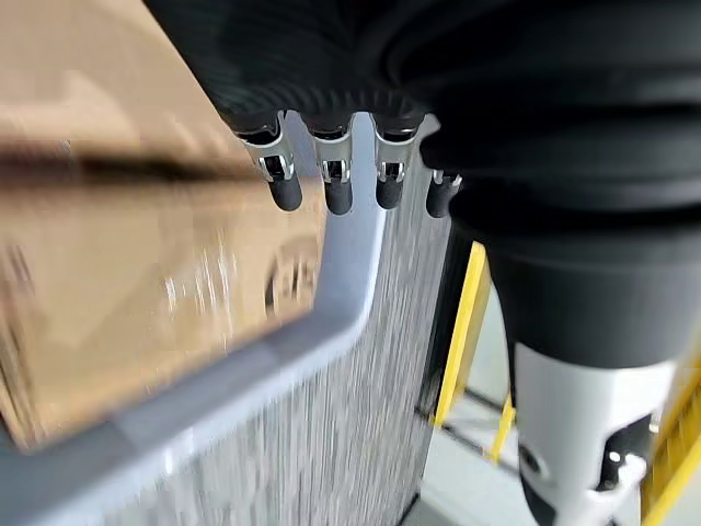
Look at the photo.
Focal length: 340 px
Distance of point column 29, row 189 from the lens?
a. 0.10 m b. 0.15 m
b. 0.15 m
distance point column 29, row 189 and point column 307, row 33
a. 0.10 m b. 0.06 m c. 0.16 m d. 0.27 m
c. 0.16 m
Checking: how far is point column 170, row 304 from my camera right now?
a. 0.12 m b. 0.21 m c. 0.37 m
b. 0.21 m
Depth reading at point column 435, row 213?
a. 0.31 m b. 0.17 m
b. 0.17 m
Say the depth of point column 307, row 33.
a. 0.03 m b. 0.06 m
b. 0.06 m
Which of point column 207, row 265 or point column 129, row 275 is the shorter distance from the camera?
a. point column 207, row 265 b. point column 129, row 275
b. point column 129, row 275
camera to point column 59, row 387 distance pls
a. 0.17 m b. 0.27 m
a. 0.17 m
